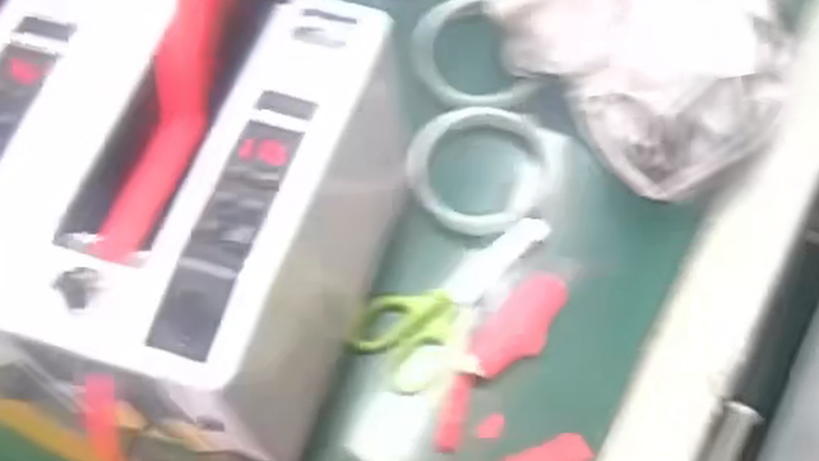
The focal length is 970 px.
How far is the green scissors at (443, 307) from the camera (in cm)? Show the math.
Opposite edges: (531, 217), (395, 390)
Physical span across the view ≈ 13.1 cm
Span in the image = √((531 - 395)² + (390 - 217)²) = 220 px
Distance = focal length × physical span / span in the image = 970 × 13.1 / 220 = 57.8 cm
